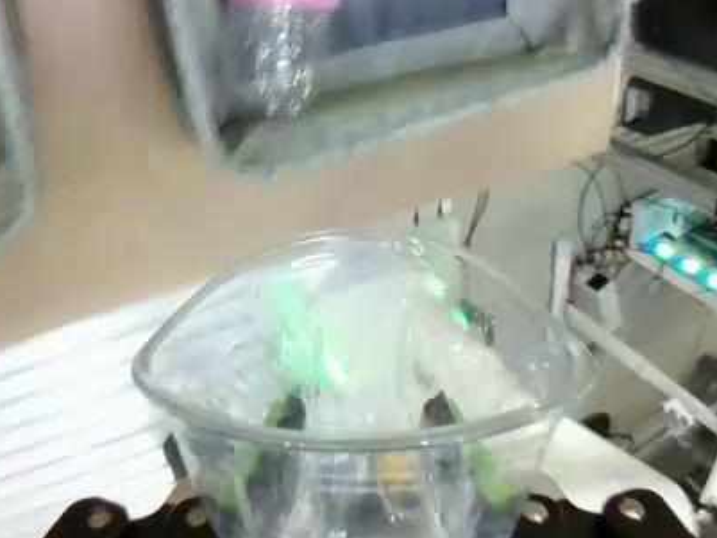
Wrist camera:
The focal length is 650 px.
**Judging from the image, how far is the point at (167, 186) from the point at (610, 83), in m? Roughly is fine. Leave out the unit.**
0.38

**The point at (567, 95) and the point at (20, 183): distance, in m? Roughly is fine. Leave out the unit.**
0.42

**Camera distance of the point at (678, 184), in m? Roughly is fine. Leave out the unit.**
1.51

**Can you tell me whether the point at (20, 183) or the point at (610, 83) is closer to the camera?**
point at (20, 183)

